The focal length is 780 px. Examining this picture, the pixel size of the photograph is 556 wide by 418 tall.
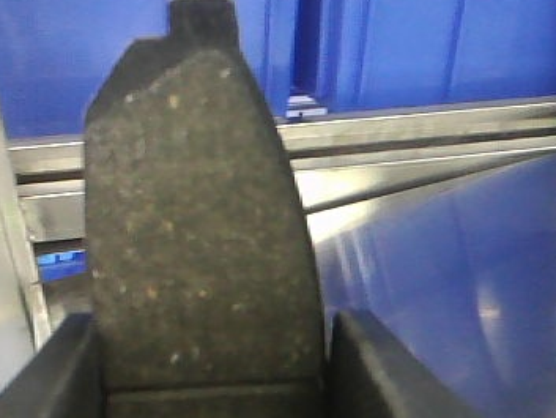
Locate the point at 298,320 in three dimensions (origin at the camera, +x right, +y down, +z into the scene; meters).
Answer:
(0.003, 0.016, 0.116)

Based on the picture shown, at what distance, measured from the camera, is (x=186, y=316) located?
4.44 inches

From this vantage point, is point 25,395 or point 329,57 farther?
point 329,57

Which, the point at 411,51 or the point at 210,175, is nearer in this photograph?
the point at 210,175

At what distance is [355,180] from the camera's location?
2.269 ft

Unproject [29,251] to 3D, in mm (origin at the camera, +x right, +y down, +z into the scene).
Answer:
(-194, 33, 596)

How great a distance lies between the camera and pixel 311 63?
798 millimetres

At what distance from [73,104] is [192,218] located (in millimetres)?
630

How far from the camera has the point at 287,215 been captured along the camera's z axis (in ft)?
0.38

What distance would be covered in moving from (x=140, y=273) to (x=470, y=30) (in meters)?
0.72

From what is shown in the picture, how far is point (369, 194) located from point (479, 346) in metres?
0.24

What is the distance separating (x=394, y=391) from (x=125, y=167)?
0.05 metres

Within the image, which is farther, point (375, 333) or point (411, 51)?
point (411, 51)

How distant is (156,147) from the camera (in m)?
0.11

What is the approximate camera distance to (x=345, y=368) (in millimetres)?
112

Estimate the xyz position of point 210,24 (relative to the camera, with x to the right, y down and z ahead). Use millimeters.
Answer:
(-10, -28, 117)

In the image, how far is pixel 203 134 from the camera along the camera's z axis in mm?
112

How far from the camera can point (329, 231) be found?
64.4cm

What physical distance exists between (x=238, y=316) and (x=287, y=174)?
0.073 feet

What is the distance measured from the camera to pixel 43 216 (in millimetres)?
599

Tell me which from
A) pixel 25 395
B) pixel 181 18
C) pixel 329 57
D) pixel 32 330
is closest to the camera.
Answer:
pixel 25 395

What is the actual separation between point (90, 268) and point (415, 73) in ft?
2.30

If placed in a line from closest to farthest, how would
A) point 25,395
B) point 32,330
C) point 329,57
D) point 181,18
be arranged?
point 25,395 → point 181,18 → point 32,330 → point 329,57
